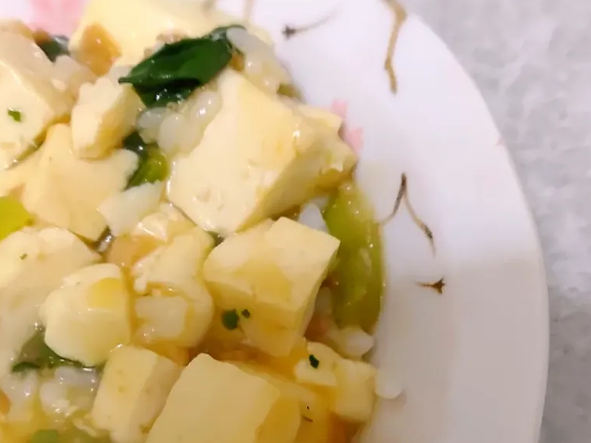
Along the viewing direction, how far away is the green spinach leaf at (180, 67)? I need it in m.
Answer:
0.236 meters, roughly.
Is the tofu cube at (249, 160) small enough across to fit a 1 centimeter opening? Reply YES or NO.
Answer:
NO
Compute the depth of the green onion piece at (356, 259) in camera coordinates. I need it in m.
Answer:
Depth: 0.236 meters.
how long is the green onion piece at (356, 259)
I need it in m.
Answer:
I'd put the green onion piece at (356, 259) at 0.030 meters.
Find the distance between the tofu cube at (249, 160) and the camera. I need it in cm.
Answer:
Its depth is about 23.0 centimeters.
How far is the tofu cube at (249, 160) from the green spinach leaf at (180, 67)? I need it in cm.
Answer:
It's about 2.5 centimeters.
